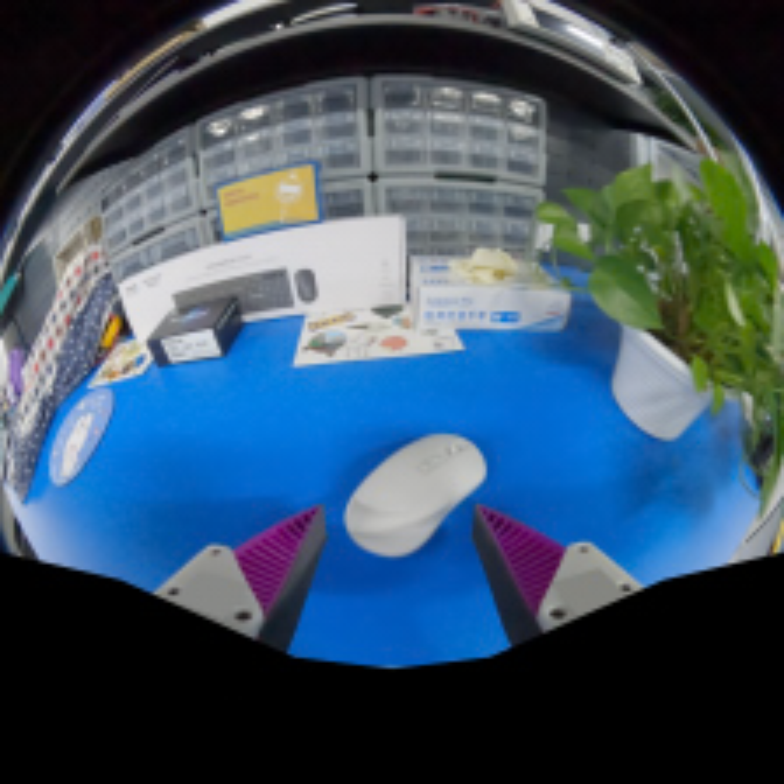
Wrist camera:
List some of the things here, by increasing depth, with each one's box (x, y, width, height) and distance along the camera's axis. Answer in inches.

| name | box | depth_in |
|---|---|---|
| white computer mouse | [346, 434, 140, 122] | 7.7 |
| yellow box | [217, 164, 105, 74] | 12.9 |
| small black box | [147, 298, 95, 70] | 13.8 |
| blue and white box | [410, 256, 160, 76] | 14.4 |
| clear plastic drawer cabinet | [108, 217, 106, 67] | 15.3 |
| clear plastic drawer cabinet | [206, 178, 168, 64] | 15.4 |
| sticker sheet | [294, 304, 172, 64] | 15.7 |
| clear plastic drawer cabinet | [374, 178, 168, 81] | 16.7 |

